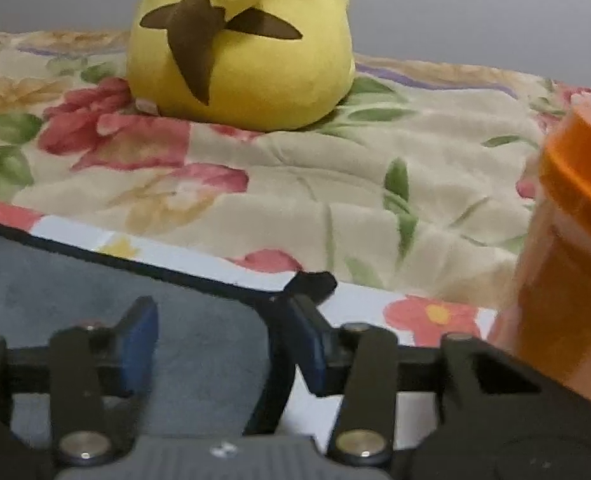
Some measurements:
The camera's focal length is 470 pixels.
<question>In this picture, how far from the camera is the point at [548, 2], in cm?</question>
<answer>That's 115.6 cm.</answer>
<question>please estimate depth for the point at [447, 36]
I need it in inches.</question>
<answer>About 50.3 in from the camera.</answer>
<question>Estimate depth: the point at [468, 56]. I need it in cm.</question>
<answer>The depth is 130.2 cm.</answer>
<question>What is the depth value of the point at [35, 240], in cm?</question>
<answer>23.2 cm.</answer>
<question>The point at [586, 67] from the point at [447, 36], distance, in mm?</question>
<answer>Just about 497 mm.</answer>
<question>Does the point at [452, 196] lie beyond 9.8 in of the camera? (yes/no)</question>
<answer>Yes.</answer>
